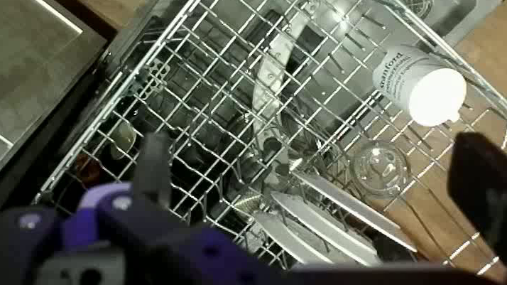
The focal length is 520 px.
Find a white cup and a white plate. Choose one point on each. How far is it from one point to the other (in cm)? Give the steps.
White cup: pixel (416, 79), depth ≈ 66.5 cm
White plate: pixel (369, 215), depth ≈ 65.7 cm
Difference across the image ≈ 18.3 cm
Depth difference = 66.5 - 65.7 = 0.8 cm
Distance = √(difference across the image² + depth difference²) = √(18.3² + 0.8²) = 18.3 cm
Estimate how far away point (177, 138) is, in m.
0.848
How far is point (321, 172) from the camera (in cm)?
75.8
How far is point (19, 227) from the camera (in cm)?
10.5
